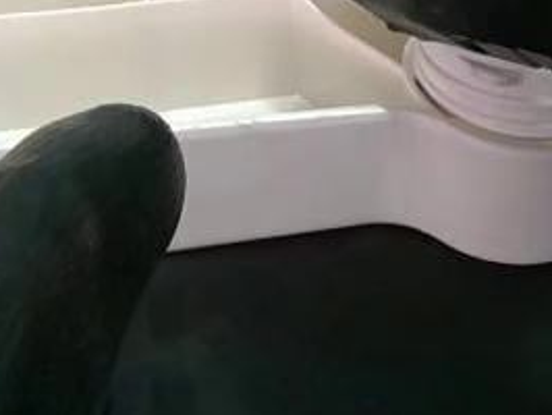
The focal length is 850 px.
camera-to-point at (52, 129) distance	93 millimeters
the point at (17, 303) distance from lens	66 millimeters
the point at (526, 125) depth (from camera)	135 millimeters
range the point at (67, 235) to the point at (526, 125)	86 millimeters
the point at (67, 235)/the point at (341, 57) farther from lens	The point at (341, 57)
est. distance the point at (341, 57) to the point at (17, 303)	105 millimeters
